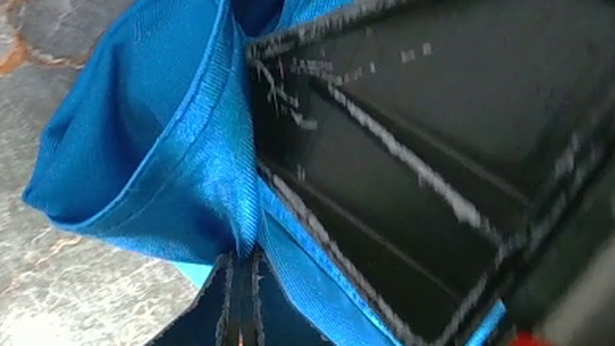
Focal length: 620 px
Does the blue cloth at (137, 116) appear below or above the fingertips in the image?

above

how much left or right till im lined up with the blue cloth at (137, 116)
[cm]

2 to the left

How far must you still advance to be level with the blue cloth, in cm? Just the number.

2

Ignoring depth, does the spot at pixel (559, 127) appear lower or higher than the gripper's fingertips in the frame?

higher

